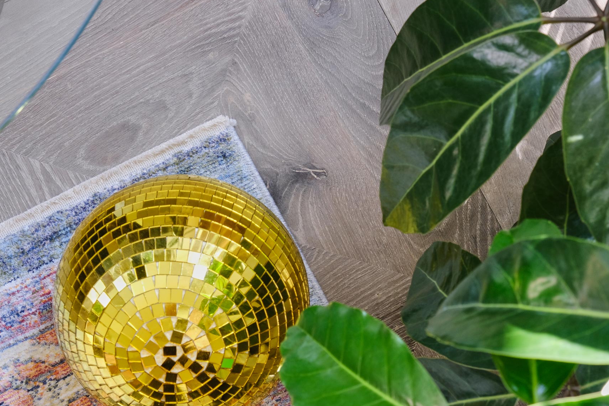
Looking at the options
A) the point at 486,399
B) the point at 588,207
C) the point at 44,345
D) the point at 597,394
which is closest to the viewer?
the point at 597,394

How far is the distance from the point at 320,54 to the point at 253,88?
0.15m

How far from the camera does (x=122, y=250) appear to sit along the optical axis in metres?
0.64

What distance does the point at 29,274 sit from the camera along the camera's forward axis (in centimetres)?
105

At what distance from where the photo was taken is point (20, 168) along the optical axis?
1078 mm

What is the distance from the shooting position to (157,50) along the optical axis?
110cm

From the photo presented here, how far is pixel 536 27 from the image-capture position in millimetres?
523

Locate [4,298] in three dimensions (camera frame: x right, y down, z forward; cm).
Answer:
(-56, 18, 104)

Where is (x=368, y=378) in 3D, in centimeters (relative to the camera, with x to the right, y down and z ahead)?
(5, 15, 46)

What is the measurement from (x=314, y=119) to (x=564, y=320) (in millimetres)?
764

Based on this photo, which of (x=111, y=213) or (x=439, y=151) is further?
(x=111, y=213)

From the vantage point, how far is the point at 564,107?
0.52m

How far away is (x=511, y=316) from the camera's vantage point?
1.34 feet

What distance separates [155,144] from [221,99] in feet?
0.51

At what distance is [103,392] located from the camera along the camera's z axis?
695 mm

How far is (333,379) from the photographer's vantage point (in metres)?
0.47

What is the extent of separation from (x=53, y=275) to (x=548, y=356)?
0.93m

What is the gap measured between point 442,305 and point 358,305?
2.16 feet

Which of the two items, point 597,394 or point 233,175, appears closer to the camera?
point 597,394

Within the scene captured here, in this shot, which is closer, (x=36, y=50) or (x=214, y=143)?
(x=36, y=50)

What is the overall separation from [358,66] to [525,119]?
0.64m

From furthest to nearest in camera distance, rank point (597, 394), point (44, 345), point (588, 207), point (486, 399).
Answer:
point (44, 345)
point (486, 399)
point (588, 207)
point (597, 394)

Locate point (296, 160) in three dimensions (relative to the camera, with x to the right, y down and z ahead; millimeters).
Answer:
(-17, -85, 1097)
